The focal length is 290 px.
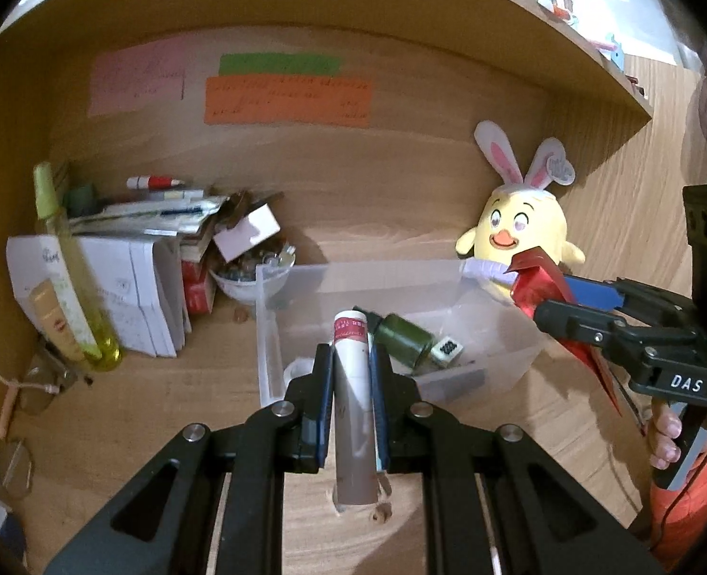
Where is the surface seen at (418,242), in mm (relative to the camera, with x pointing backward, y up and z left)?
(-467, 74, -107)

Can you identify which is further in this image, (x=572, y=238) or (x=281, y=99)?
(x=572, y=238)

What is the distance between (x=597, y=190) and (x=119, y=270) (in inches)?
23.71

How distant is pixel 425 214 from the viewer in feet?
1.449

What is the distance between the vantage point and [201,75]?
24.6 cm

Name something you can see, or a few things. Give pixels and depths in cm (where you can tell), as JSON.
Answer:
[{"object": "yellow-green bottle", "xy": [68, 267]}, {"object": "small patterned cube", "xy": [446, 350], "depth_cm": 29.9}, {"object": "dark green bottle", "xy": [404, 338], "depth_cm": 28.0}, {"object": "clear plastic bin", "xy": [277, 323]}, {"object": "shelf", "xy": [545, 43]}, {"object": "red label", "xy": [351, 328], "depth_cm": 12.7}]

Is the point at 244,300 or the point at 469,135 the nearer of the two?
the point at 244,300

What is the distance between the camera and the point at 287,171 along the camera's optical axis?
35.1 cm

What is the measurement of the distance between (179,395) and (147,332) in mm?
71

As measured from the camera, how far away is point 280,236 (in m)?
0.396

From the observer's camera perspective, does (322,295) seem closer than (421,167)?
Yes

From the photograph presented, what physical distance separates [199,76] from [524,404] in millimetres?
531

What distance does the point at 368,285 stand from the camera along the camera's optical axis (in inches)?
13.13

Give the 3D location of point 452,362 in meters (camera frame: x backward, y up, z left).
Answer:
(-0.296, -0.081, -0.106)

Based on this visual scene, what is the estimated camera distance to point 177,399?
0.742ft

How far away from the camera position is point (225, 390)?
247mm

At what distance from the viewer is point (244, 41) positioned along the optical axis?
236 millimetres

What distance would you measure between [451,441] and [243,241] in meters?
0.298
